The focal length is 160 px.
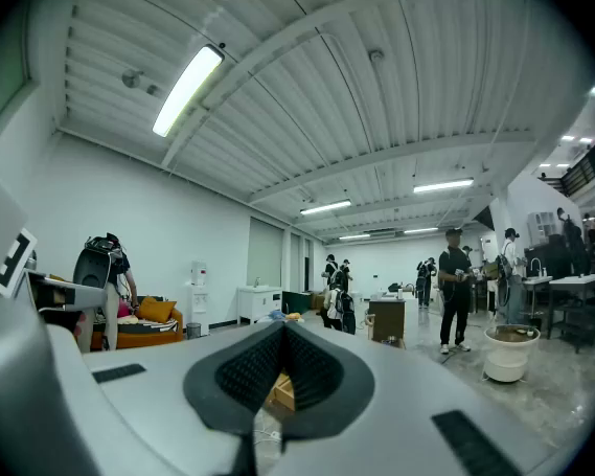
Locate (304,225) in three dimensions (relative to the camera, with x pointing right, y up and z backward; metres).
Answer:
(0.256, 0.439, -5.495)

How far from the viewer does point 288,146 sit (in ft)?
7.087

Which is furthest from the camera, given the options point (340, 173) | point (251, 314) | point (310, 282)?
point (310, 282)

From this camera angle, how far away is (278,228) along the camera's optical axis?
501.0cm

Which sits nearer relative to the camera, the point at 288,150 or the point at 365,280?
the point at 288,150

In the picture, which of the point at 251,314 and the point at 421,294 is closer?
the point at 251,314

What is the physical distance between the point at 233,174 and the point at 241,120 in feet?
4.044

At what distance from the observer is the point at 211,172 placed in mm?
2608

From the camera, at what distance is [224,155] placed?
2224mm

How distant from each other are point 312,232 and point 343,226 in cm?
117.7

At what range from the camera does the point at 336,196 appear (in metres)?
3.608

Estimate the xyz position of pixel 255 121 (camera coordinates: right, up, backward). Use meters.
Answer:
(-0.500, 1.454, -1.688)

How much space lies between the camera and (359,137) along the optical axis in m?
1.935

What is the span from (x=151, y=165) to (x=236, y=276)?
273.7 cm

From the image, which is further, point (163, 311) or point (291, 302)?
point (291, 302)

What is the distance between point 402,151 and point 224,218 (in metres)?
3.421

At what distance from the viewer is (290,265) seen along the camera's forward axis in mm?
5220

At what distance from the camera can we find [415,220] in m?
4.587

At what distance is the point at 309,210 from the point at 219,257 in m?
2.220

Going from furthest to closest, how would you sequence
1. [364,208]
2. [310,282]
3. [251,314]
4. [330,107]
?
[310,282]
[364,208]
[251,314]
[330,107]

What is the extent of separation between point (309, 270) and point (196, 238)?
395.0 cm

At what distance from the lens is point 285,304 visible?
12.522 ft

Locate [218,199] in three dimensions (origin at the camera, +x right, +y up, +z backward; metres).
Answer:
(-1.680, 0.837, -3.090)
